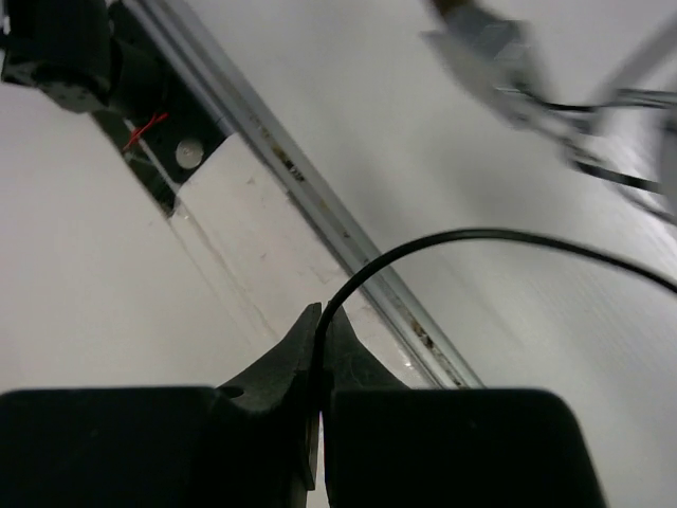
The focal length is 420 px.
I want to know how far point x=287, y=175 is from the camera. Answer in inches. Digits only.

14.9

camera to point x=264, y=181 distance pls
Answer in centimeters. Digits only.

38.4

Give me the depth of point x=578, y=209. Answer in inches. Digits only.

11.9

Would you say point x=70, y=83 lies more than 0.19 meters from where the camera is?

yes

